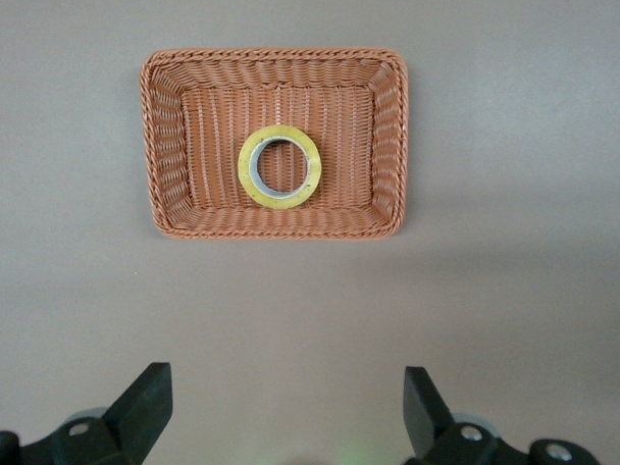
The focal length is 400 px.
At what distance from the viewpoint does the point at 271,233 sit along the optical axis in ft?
1.785

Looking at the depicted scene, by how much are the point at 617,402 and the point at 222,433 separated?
26.16 inches

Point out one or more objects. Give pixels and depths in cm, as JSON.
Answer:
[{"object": "basket", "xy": [167, 143], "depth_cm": 55.1}, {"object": "tape", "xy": [279, 166], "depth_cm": 58.4}]

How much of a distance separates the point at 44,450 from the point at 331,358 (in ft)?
1.867

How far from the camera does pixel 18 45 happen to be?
1.846 feet

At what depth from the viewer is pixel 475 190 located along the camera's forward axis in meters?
0.588

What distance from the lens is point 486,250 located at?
60.4cm

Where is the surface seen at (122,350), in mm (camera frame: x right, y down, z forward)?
(-308, 194, 645)

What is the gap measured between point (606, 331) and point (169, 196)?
709 millimetres

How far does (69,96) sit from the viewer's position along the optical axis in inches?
22.61

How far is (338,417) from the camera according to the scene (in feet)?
2.164

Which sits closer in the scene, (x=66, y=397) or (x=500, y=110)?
(x=500, y=110)

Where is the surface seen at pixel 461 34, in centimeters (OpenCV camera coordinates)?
(21.1, -27.7, 55.0)

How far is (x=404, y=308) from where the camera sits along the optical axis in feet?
2.045

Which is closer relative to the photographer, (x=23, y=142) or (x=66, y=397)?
(x=23, y=142)

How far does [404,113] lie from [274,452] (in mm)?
587

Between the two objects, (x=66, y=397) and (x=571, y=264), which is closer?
(x=571, y=264)

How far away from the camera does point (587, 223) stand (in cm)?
59.4
